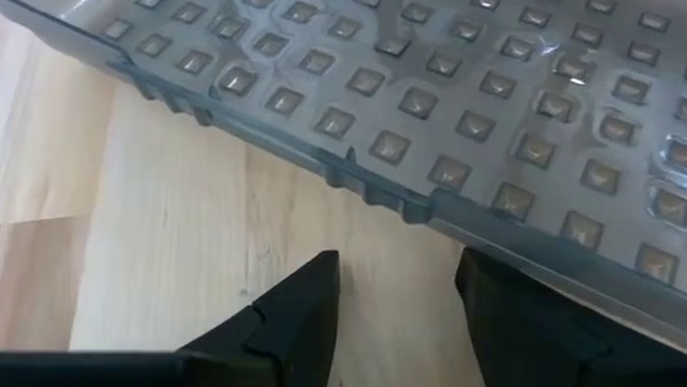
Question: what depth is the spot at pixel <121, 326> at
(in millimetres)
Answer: about 112 millimeters

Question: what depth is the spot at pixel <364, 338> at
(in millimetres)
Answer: about 105 millimeters

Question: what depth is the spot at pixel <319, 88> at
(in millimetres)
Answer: about 130 millimeters

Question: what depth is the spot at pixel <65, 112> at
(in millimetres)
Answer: about 143 millimeters

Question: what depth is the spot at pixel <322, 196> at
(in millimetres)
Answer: about 123 millimeters

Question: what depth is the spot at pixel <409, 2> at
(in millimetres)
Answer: about 144 millimeters

